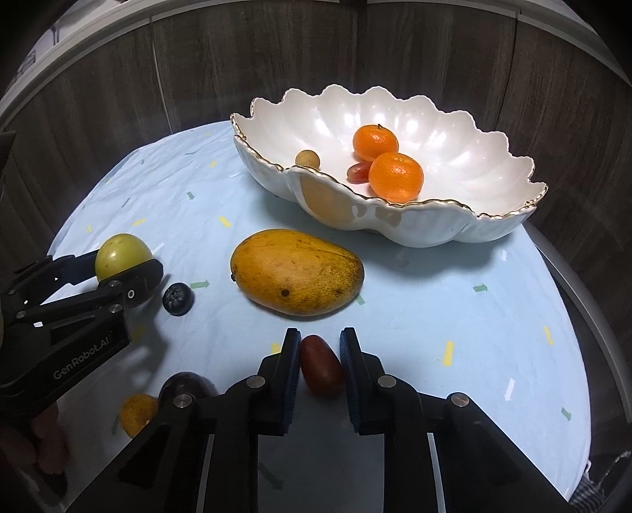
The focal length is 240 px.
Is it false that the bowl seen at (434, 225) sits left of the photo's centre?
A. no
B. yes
B.
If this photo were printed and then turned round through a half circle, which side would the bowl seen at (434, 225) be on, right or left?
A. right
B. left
B.
